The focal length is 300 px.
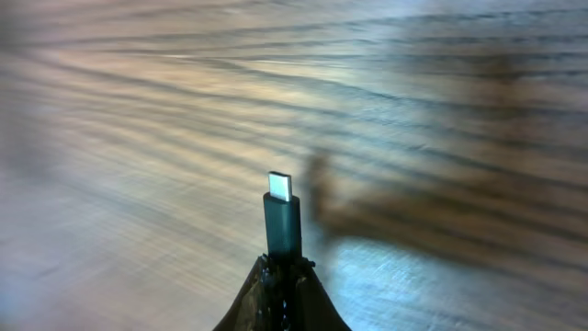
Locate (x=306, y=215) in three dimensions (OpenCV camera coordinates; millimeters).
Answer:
(6, 19, 111)

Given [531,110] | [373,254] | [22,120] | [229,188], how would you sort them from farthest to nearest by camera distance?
[22,120]
[229,188]
[373,254]
[531,110]

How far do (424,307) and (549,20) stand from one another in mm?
88

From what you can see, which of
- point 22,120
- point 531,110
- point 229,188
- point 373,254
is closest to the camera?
point 531,110

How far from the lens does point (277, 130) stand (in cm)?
10.7

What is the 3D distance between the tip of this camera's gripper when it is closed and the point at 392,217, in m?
0.037

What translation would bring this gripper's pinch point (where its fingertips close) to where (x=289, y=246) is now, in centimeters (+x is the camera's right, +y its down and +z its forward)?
(0.0, -1.0, -0.6)

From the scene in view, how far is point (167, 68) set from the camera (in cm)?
12.2

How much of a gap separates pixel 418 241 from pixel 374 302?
0.100ft

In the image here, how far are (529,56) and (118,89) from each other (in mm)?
154

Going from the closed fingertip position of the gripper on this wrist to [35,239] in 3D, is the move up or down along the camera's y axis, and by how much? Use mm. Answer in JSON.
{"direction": "down", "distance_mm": 23}

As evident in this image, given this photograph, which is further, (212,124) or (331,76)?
(212,124)

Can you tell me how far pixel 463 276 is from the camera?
91 millimetres

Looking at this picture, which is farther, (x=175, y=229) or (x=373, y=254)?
(x=175, y=229)

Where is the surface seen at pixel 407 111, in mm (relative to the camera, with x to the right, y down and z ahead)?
(34, -15, 86)

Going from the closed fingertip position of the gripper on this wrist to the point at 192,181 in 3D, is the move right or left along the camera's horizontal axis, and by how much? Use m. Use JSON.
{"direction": "left", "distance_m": 0.044}

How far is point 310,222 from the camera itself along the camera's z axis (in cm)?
11.1

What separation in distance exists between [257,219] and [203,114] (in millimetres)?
48

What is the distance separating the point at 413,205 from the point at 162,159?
0.109m

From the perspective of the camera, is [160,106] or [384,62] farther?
[160,106]

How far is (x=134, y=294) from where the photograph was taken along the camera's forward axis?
182 mm

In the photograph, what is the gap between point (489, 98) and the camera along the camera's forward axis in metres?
0.077

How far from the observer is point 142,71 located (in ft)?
0.422

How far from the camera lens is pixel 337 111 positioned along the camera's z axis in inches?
3.75

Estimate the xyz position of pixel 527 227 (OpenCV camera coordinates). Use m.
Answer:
(0.064, 0.017, 0.080)

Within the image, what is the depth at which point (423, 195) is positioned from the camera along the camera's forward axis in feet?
0.297

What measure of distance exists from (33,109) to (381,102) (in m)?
0.203
